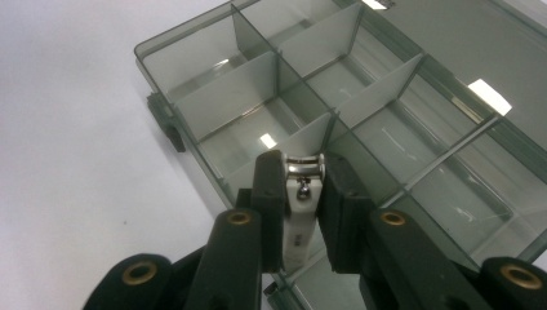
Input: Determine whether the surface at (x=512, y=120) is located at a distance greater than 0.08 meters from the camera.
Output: yes
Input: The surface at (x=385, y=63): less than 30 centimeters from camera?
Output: yes
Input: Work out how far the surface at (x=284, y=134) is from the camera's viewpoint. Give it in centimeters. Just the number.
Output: 18
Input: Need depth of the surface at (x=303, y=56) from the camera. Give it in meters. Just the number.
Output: 0.18
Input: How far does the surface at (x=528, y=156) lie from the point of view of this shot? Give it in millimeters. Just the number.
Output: 134
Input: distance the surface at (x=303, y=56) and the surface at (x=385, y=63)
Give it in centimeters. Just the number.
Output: 6
